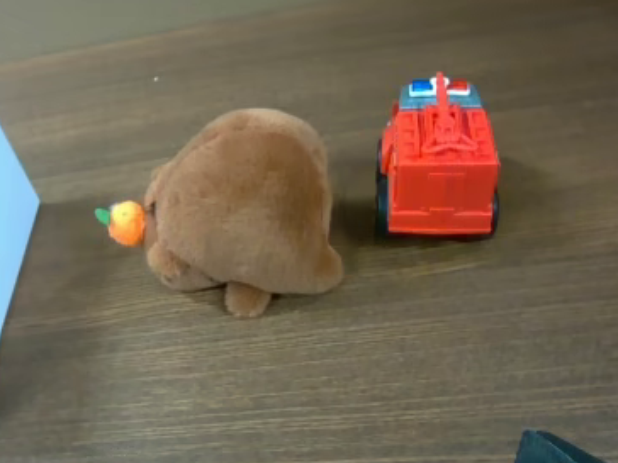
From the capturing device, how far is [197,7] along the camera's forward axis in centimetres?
56.5

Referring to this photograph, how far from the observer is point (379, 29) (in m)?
0.522

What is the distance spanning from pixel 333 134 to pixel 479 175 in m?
0.156

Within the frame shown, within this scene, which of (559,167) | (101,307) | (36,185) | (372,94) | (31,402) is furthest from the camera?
(372,94)

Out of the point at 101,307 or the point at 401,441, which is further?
the point at 101,307

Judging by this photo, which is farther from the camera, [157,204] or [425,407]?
[157,204]

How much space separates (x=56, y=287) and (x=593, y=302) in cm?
29.1

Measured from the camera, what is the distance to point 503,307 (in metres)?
0.285

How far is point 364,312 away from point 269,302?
51mm

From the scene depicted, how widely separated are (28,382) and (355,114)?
0.951ft

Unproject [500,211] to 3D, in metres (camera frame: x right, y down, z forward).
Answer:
(0.110, -0.012, 0.336)

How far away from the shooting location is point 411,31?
0.512 meters

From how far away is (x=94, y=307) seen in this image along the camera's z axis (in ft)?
0.986

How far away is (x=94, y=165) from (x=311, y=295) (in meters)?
0.213

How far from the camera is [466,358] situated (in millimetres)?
265

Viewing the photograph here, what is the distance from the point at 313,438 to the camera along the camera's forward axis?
0.240m

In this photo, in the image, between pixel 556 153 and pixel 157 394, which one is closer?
pixel 157 394

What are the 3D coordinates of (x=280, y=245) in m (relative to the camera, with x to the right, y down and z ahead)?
(-0.014, 0.006, 0.259)

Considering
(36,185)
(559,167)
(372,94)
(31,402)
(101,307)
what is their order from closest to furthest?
(31,402), (101,307), (559,167), (36,185), (372,94)

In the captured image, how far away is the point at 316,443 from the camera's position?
9.36 inches

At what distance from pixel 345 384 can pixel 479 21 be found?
0.388 meters

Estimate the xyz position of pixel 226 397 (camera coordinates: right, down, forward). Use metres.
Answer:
(-0.039, 0.079, 0.256)

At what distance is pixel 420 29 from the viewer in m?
0.514
